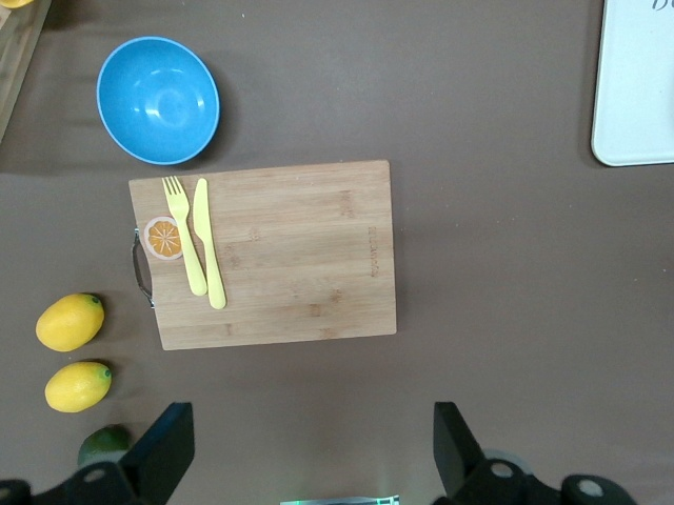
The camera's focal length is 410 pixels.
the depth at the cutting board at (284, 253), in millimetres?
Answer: 537mm
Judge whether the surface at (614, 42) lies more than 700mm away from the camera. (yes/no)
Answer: no
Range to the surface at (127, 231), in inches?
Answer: 21.2in
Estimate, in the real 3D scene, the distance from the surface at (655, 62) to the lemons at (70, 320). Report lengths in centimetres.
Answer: 79.3cm
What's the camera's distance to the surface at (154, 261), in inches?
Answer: 21.1in
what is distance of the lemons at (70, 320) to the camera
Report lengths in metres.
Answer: 0.511m
